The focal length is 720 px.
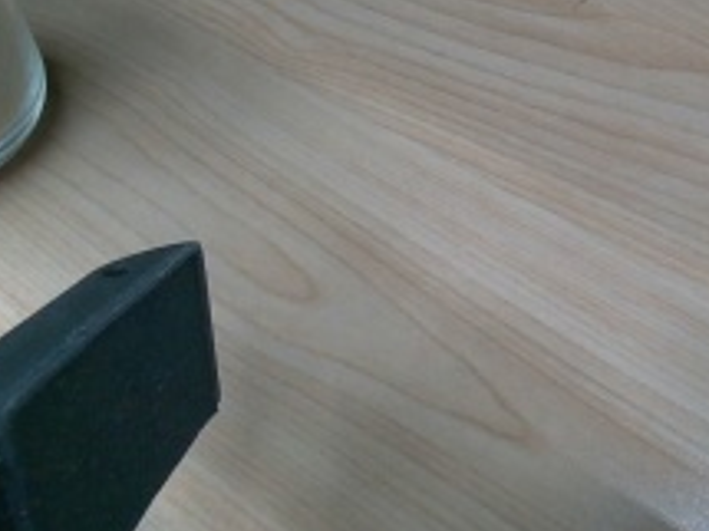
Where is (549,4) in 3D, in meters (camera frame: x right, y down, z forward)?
(0.040, -0.054, 0.141)

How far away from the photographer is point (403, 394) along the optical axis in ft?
0.30

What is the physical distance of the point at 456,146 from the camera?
11.7 cm

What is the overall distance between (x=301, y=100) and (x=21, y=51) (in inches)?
1.62

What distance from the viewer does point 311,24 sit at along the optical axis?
0.452 ft

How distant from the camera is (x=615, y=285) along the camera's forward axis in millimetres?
99

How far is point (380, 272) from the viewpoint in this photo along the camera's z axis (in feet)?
0.34

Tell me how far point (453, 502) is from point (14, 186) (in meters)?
0.08

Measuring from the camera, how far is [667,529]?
78 mm

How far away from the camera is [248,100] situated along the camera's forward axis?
12.5cm

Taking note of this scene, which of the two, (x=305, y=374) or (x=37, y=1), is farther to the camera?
(x=37, y=1)

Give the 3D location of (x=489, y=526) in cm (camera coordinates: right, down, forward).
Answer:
(1.5, 2.9, 8.0)

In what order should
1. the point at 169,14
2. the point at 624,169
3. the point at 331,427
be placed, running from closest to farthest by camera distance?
the point at 331,427, the point at 624,169, the point at 169,14

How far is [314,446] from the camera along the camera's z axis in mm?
87

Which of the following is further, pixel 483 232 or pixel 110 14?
pixel 110 14

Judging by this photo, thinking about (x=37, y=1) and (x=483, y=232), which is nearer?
(x=483, y=232)

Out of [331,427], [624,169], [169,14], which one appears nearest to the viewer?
[331,427]

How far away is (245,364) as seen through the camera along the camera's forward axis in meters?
0.09

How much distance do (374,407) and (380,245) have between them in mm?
25

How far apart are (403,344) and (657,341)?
34 mm

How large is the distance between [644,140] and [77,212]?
3.53 inches

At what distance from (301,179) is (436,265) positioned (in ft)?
0.09

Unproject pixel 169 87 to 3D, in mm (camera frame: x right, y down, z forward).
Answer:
(-30, -30, 127)
